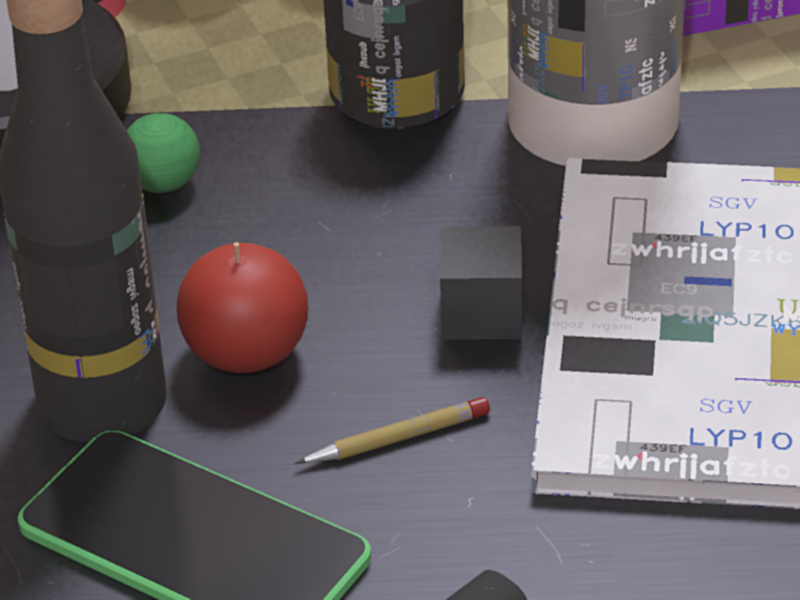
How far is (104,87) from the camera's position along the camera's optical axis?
135.2 cm

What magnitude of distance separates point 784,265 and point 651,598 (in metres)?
0.21

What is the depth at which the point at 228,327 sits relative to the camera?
3.918 ft

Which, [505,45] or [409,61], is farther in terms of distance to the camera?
[505,45]

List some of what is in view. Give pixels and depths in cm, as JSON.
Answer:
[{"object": "ball", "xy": [164, 151], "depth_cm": 130.8}, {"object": "block", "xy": [481, 282], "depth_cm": 122.0}]

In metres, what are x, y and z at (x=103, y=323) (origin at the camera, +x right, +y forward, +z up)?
(-0.129, 1.154, -0.010)

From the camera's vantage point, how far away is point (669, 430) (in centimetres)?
117.2

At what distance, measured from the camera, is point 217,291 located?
47.09 inches

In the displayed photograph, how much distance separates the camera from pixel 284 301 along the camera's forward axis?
3.939ft

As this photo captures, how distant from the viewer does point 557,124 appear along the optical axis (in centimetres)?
132.6

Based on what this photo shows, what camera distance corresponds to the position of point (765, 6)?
142.5 centimetres

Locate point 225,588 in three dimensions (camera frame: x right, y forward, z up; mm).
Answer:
(-73, 1117, -121)

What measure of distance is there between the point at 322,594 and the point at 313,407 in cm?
12.4

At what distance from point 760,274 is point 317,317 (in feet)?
0.69

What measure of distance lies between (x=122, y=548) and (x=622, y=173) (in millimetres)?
334

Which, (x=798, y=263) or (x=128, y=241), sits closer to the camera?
(x=128, y=241)

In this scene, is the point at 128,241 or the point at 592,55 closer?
the point at 128,241

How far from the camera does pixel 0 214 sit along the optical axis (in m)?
1.33
